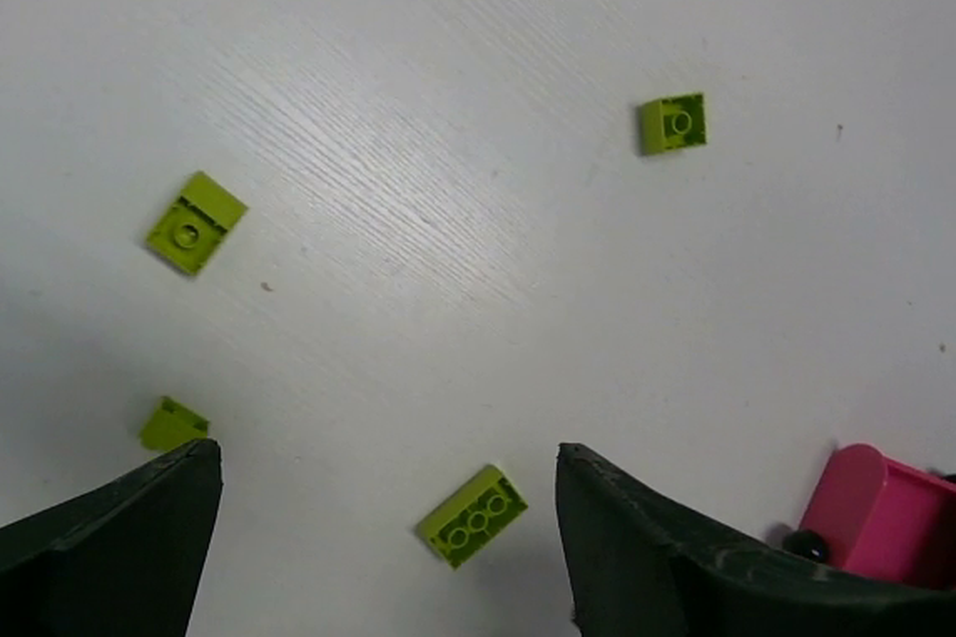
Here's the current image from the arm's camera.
the small square lime-green brick located at (672, 121) forward distance from tips along the gripper's axis = 295 millimetres.
side shift to align with the small square lime-green brick located at (672, 121) = 165 millimetres right.
